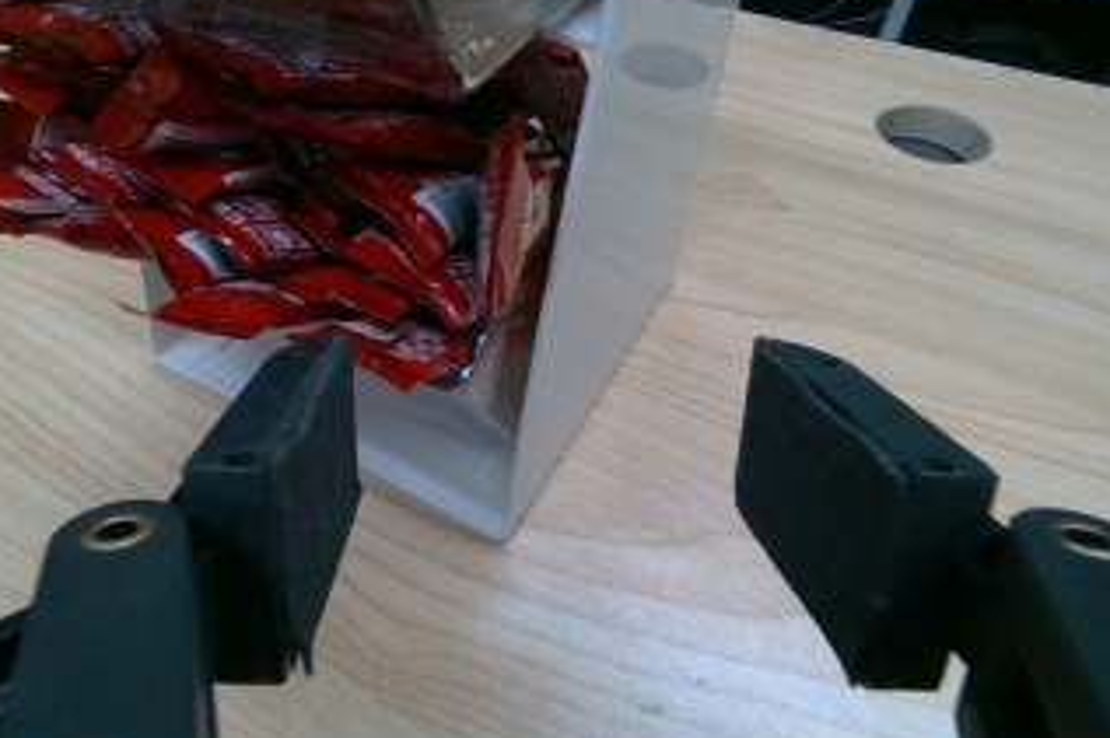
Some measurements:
**Whats the length of the red sachet located at (232, 309)**
3 centimetres.

